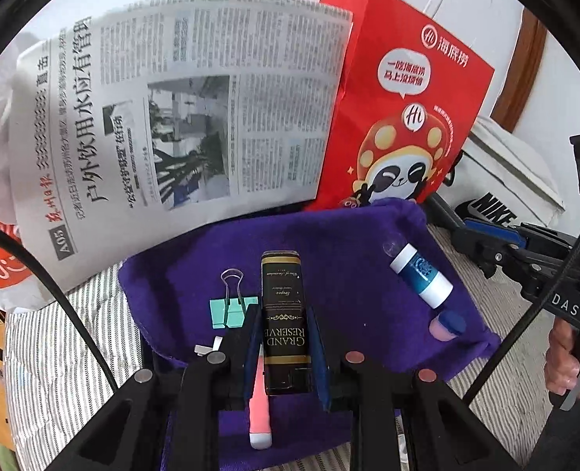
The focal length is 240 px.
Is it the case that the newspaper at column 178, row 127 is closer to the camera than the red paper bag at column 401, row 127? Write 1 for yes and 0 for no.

1

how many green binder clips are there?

there's one green binder clip.

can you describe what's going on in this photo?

a black gripper reaches over a purple surface with a few small items on it, including a dark tube with gold details, a green clip and a blue and white cylinder. behind it are a large piece covered in newsprint and a red packet with a cartoon animal face. it all sits on a pale surface with thin dark lines.

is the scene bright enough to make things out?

yes, it's well lit

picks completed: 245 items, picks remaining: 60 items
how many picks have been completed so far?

245 items have been picked so far.

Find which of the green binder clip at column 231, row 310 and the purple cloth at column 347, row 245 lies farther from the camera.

the purple cloth

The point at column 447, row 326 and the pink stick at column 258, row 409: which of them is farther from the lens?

the point at column 447, row 326

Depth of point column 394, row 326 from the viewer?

21.5 cm

